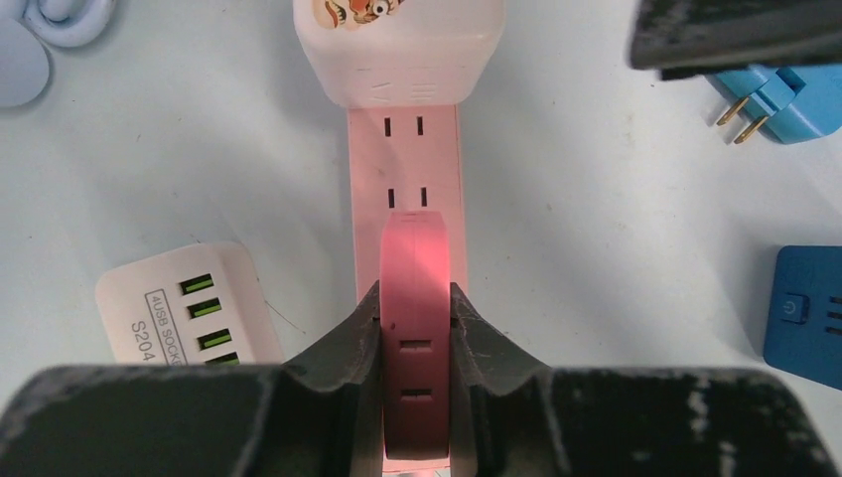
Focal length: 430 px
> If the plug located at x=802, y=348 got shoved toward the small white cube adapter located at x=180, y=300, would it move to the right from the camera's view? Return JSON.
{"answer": "no"}
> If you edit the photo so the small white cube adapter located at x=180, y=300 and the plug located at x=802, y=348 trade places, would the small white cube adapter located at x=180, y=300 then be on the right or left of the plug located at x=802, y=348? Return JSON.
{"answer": "right"}
